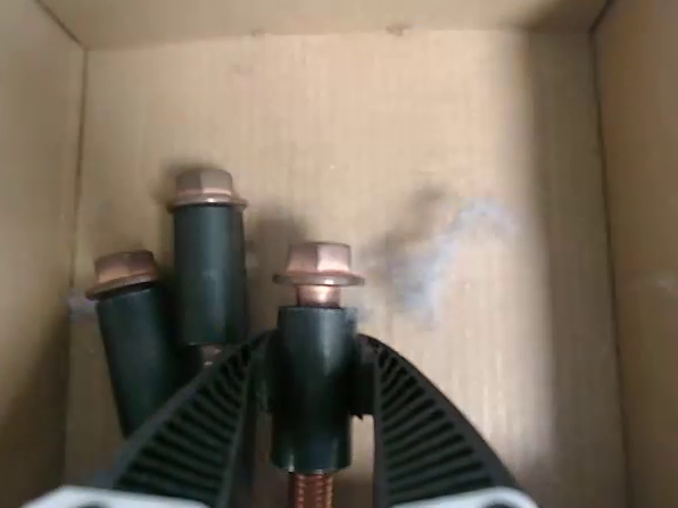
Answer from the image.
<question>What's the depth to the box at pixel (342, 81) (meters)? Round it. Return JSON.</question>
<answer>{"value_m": 0.15}</answer>
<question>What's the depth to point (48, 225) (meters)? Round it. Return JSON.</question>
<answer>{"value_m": 0.13}</answer>
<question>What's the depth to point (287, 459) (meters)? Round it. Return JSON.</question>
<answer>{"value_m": 0.11}</answer>
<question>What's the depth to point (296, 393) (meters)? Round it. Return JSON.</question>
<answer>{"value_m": 0.11}</answer>
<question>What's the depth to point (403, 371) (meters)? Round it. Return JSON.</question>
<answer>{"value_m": 0.11}</answer>
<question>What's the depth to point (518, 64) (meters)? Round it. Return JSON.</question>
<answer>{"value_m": 0.15}</answer>
